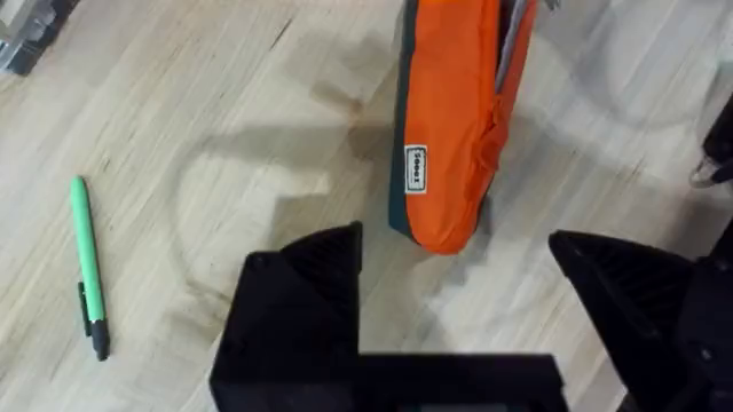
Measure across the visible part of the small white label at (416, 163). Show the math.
Physical size ≈ 3.7 cm
Edge pixels: (416, 145), (416, 193)
Size in pixels = 193 − 145 = 48 px
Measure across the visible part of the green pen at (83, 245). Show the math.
Physical size ≈ 14.3 cm
Edge pixels: (73, 178), (100, 359)
Size in pixels = √((100 − 73)² + (359 − 178)²) = 183 px
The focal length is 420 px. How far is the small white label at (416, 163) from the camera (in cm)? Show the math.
Depth = focal length × physical size / size in pixels = 420 × 3.7 / 48 = 32.4 cm
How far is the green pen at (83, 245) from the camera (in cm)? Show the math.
Depth = focal length × physical size / size in pixels = 420 × 14.3 / 183 = 32.8 cm
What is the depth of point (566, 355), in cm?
39.4
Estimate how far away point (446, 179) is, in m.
0.292
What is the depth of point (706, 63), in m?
0.402
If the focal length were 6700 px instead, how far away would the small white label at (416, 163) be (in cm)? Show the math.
Depth = focal length × physical size / size in pixels = 6700 × 3.7 / 48 = 516.5 cm
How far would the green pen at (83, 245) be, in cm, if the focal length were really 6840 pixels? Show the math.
Depth = focal length × physical size / size in pixels = 6840 × 14.3 / 183 = 534.5 cm
